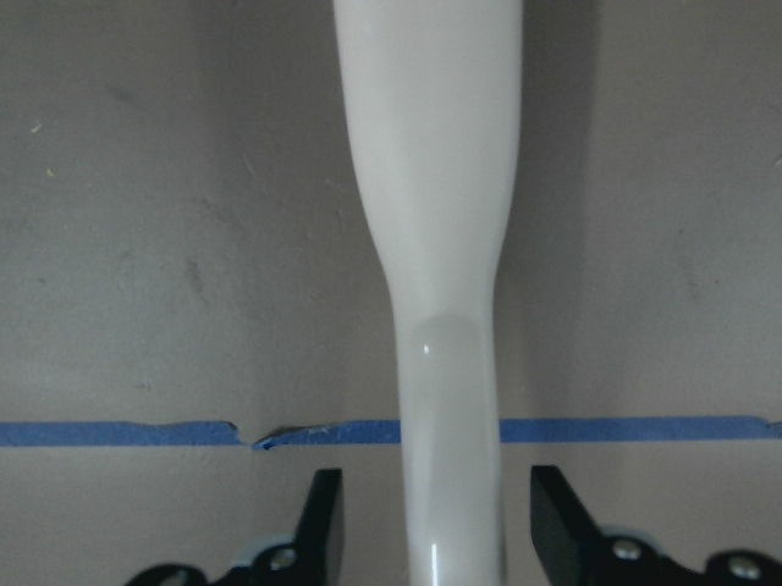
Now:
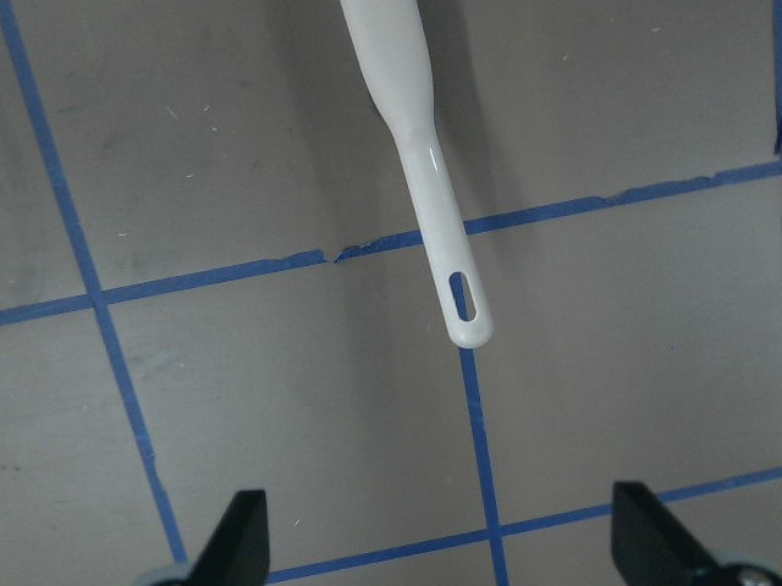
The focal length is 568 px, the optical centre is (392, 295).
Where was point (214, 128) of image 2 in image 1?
[49, 170]
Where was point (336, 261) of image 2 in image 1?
[258, 447]
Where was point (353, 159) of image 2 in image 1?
[322, 277]
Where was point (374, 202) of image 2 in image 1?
[348, 359]
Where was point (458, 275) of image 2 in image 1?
out of view
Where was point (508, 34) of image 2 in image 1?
[680, 98]
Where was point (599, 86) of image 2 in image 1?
out of view
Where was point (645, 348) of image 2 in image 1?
out of view
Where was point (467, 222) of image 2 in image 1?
[512, 423]
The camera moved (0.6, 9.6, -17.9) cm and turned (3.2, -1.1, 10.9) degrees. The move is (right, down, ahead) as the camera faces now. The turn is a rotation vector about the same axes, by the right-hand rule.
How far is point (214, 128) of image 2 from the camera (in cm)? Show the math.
Match in image 1: (49, 170)
Lens distortion: small
Corrected for the turn = (49, 170) rotated by (-3.2, 1.1, -10.9) degrees = (52, 268)
Parallax in x = 52 - 214 = -162 px
Pixels from centre = 52 - 392 = -340 px
Depth = (focal length * move right - pixels from centre * move ahead) / parallax = (568 * 0.6 - (-340) * (-17.9)) / (-162) = (340.8 - 6086) / (-162) = -5745.2 / (-162) = 35.5 cm
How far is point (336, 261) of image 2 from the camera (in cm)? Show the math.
Match in image 1: (258, 447)
Lens distortion: small
Corrected for the turn = (258, 447) rotated by (-3.2, 1.1, -10.9) degrees = (302, 503)
Parallax in y = 503 - 261 = 242 px
Pixels from centre = 503 - 295 = 208 px
Depth = (focal length * move down - pixels from centre * move ahead) / parallax = (568 * 9.6 - 208 * (-17.9)) / 242 = (5452.8 - (-3723.2)) / 242 = 9176 / 242 = 37.9 cm
